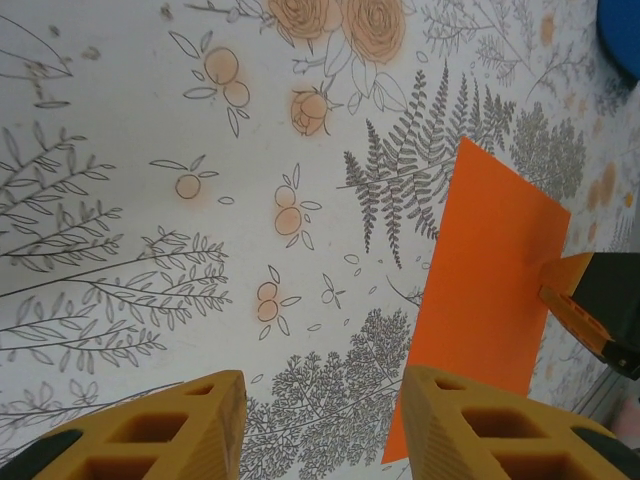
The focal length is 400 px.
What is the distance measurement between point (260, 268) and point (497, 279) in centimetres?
19.6

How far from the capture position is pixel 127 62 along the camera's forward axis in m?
0.114

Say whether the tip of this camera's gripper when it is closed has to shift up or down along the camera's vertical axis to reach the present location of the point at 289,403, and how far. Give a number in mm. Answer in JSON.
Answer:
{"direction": "down", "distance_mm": 37}

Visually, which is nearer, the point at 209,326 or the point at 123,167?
the point at 123,167

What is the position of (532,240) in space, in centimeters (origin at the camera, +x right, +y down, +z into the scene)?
(16.9, 0.0, 30.6)

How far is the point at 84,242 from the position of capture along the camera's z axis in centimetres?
11.4

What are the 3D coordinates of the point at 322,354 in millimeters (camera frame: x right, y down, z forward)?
(3, 53, 182)

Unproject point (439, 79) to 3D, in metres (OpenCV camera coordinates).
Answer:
(0.065, -0.084, 0.205)

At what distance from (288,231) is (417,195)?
83 millimetres

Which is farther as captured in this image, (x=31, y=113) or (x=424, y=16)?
(x=424, y=16)

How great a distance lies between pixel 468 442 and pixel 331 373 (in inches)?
5.25

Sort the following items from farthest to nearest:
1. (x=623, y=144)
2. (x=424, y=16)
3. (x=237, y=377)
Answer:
(x=623, y=144) → (x=424, y=16) → (x=237, y=377)

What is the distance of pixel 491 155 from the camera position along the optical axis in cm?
24.9

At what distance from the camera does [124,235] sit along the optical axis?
121 millimetres

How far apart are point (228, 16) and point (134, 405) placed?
121 millimetres

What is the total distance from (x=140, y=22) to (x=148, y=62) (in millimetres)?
11

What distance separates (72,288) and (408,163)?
0.155 m

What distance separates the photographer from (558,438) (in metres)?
0.060

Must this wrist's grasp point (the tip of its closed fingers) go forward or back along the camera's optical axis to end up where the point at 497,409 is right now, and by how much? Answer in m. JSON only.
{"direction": "back", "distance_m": 0.023}

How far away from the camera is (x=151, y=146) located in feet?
0.400

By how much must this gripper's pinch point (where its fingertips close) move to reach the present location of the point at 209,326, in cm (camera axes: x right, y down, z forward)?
(-4.1, -0.3, 5.0)

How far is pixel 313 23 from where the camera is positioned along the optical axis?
152 millimetres

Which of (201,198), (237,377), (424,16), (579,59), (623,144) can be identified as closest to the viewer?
(237,377)

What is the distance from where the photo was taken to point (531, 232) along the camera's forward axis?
30.2cm

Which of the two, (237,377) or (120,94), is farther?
(120,94)

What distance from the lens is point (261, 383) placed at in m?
0.162

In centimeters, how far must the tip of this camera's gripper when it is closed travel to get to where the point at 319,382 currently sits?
9.6
